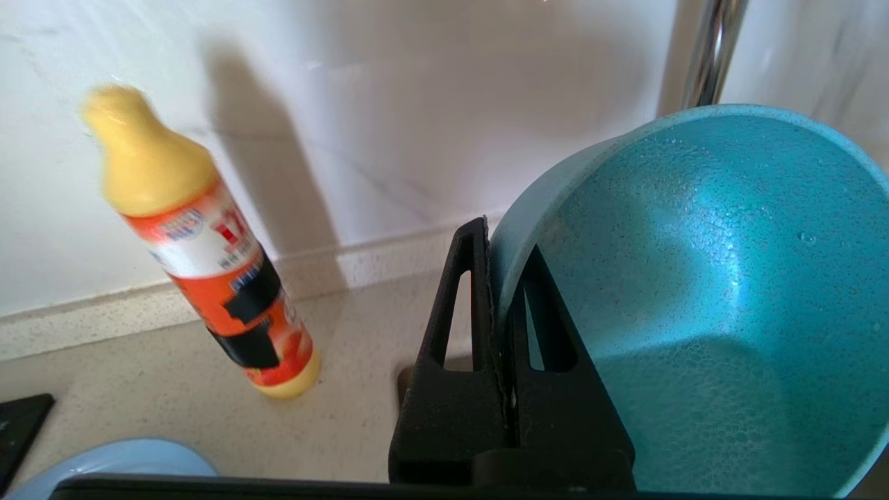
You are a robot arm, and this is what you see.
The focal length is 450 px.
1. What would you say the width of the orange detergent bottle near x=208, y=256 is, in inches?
2.1 in
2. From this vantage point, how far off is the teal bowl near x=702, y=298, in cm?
17.5 cm
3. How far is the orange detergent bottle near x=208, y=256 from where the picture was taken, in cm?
25.8 cm
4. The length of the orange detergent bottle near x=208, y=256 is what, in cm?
23.6 cm
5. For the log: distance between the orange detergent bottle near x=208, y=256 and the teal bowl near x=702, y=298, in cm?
25.0 cm
